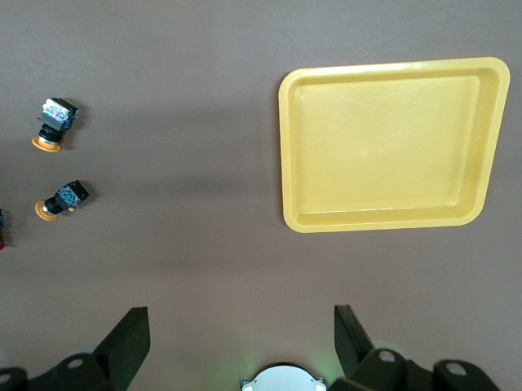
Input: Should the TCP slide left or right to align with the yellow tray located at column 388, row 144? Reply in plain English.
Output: To line up with the yellow tray located at column 388, row 144, the gripper must shift right.
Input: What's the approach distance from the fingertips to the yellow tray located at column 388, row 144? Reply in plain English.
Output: Moving straight along its axis, the tool tip reaches the level of the yellow tray located at column 388, row 144 after 36.1 cm.
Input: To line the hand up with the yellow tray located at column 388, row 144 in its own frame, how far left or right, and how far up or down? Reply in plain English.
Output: To center the yellow tray located at column 388, row 144 on the tool axis, the gripper moves 21.9 cm right and 10.4 cm up.
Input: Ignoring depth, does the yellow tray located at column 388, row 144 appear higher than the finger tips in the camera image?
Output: Yes.
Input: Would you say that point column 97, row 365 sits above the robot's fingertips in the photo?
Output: No.
